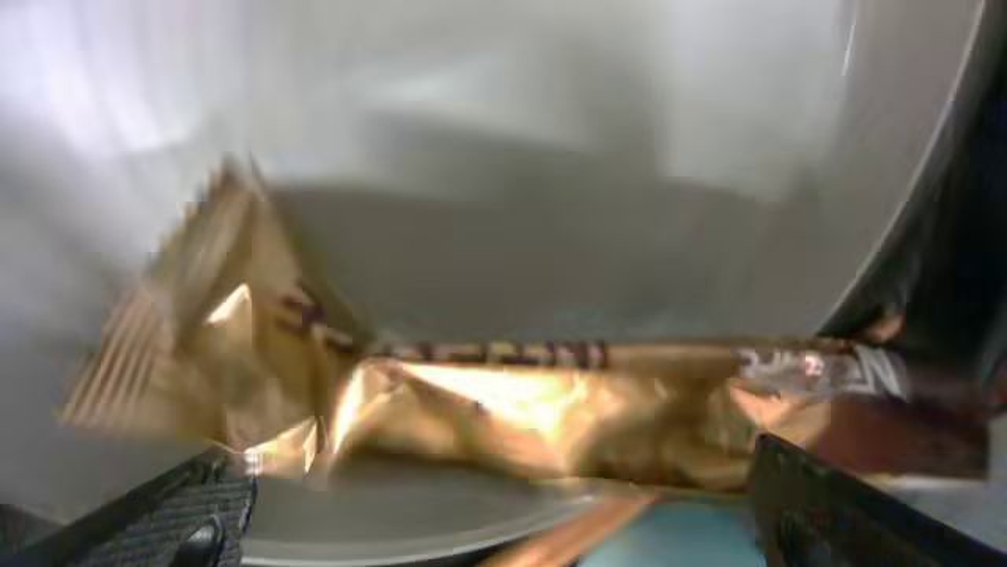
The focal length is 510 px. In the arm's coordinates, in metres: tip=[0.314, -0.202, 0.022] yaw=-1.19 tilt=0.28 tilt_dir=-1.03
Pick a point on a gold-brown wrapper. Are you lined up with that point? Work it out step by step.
Gold-brown wrapper: at (520, 402)
Where the gripper would land: (493, 448)
Gap right in the image ≈ 0.006 m
Gap up in the image ≈ 0.009 m
Image right, in the arm's axes = (cos(yaw), sin(yaw)) = (cos(-1.19), sin(-1.19)) = (0.372, -0.928)
Image up, in the arm's axes = (-sin(yaw), cos(yaw)) = (0.928, 0.372)
Move = gap right * image right + gap up * image up = 0.006 * (0.372, -0.928) + 0.009 * (0.928, 0.372) = (0.011, -0.002) m
Goal = tip + move = (0.314, -0.202) + (0.011, -0.002) = (0.325, -0.204) m
Length of the move = sqrt(0.011^2 + (-0.002)^2) = 0.011 m
Lined up (within 0.02 m)? 0.011 < 0.02, so yes
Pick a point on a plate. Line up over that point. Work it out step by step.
Plate: at (551, 142)
Where the gripper would land: (493, 448)
Gap right in the image ≈ 0.017 m
Gap up in the image ≈ 0.054 m
Image right, in the arm's axes = (cos(yaw), sin(yaw)) = (cos(-1.19), sin(-1.19)) = (0.372, -0.928)
Image up, in the arm's axes = (-sin(yaw), cos(yaw)) = (0.928, 0.372)
Move = gap right * image right + gap up * image up = 0.017 * (0.372, -0.928) + 0.054 * (0.928, 0.372) = (0.056, 0.004) m
Goal = tip + move = (0.314, -0.202) + (0.056, 0.004) = (0.370, -0.198) m
Length of the move = sqrt(0.056^2 + 0.004^2) = 0.056 m
Lined up already (within 0.02 m)? 0.056 >= 0.02, so no
